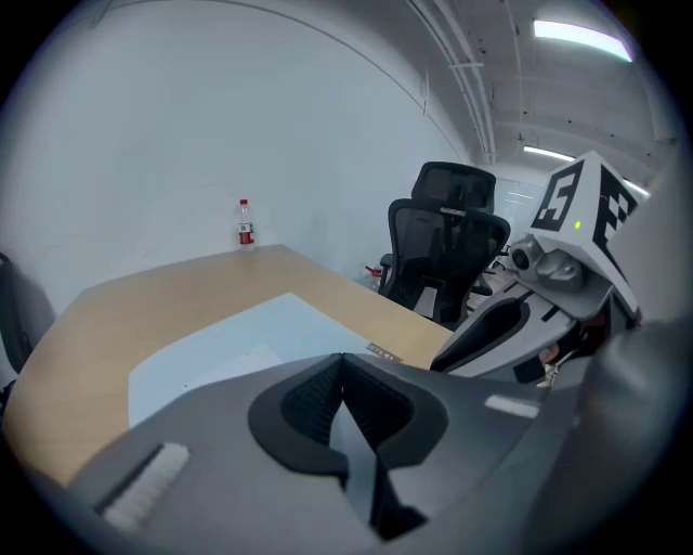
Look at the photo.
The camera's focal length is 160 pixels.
Could you check which is nearer to the camera, pixel <349, 221> or pixel <447, 183>?
Answer:
Pixel <447, 183> is nearer the lens.
How far from the camera would you say pixel <236, 289> is? In centimetres, please.
Answer:
Looks like 39.1cm.
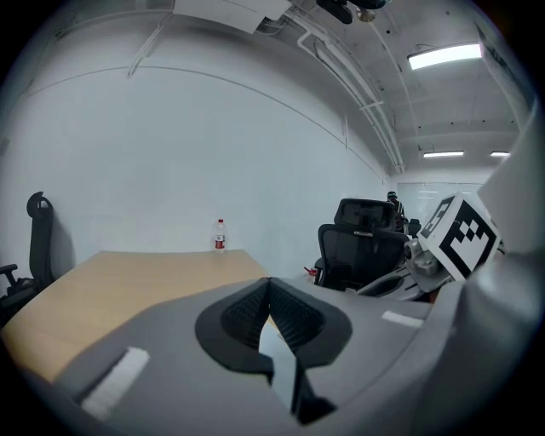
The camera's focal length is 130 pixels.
Could you check which is nearer to the camera, pixel <268, 250> or pixel <217, 237>?
Answer:
Pixel <217, 237> is nearer the lens.
How far from the camera would you say pixel <169, 166> is? In centimetres, please.
Answer:
Looks like 65.6cm.
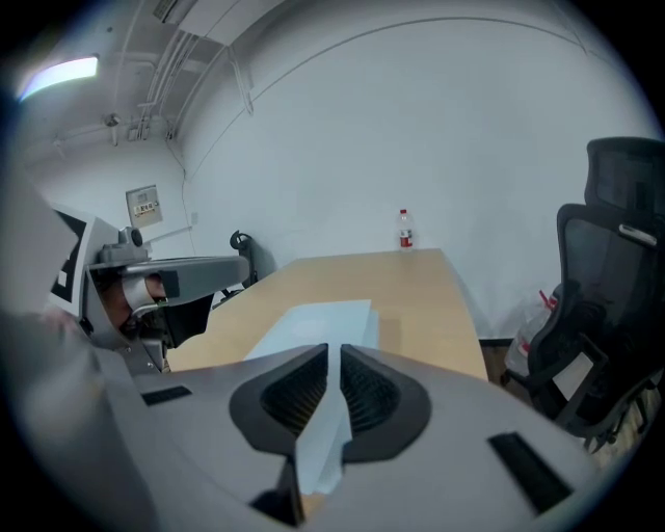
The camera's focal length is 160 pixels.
Could you check which is nearer to the camera, pixel <413, 159> or pixel <297, 220>?
Answer:
Pixel <413, 159> is nearer the lens.
How far from the camera would you say pixel <211, 241> is? In centimetres, please.
Answer:
Looks like 182.9cm.
